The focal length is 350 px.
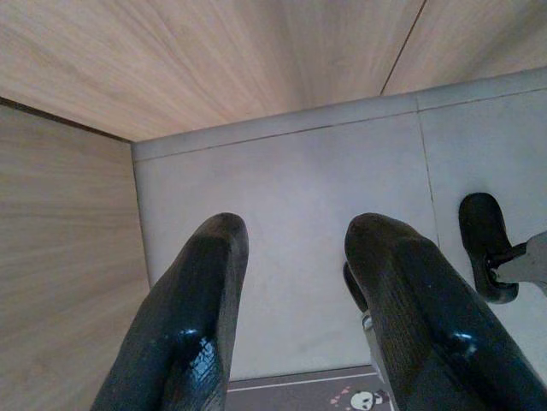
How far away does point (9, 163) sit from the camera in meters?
0.381

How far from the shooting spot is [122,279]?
0.569 metres

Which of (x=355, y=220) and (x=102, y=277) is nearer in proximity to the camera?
(x=355, y=220)

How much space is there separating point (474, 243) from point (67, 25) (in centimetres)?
62.5

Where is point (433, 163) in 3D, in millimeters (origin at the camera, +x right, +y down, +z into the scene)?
(280, -73, 613)

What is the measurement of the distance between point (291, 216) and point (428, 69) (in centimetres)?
32.3

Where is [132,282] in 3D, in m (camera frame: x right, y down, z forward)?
(-0.250, 0.136, 0.603)

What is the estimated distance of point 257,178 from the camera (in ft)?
2.125

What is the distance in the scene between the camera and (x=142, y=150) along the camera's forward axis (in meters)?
0.670

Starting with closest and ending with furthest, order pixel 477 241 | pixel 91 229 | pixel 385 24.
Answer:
pixel 385 24, pixel 91 229, pixel 477 241

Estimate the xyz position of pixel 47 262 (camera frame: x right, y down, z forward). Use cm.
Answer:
(-27.5, 7.0, 41.3)

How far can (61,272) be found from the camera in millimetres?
432

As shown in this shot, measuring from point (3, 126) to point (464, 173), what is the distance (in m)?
0.672

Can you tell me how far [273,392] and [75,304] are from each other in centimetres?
38.9

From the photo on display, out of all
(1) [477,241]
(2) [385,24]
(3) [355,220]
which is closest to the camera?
(3) [355,220]

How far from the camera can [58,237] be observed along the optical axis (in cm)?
43.6

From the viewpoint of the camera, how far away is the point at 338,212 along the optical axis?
0.630m

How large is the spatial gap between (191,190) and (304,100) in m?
0.272

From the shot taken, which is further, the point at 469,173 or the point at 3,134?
the point at 469,173

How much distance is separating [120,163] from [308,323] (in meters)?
0.445

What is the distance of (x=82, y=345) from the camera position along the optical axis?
1.474ft

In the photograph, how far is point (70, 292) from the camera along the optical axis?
0.442 meters

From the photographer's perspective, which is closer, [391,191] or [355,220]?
[355,220]
